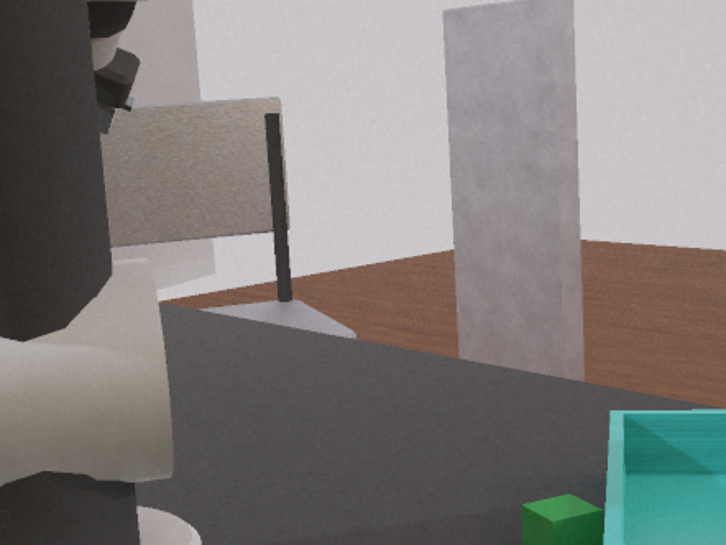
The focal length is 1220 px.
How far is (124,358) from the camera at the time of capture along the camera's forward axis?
1.722ft

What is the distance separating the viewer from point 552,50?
2.347m

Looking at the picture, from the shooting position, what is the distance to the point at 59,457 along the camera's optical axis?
1.728ft

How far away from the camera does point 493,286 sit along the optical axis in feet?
8.402

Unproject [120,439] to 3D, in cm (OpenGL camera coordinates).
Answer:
(-10.5, -7.3, -53.0)

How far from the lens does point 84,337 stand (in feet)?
1.720

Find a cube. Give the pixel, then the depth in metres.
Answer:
(562, 535), 0.592 metres

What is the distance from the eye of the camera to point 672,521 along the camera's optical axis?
651 mm

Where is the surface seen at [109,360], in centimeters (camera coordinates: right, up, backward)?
(-10.9, -3.8, -52.4)

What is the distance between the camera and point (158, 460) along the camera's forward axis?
1.789ft

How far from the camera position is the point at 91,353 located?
20.56 inches
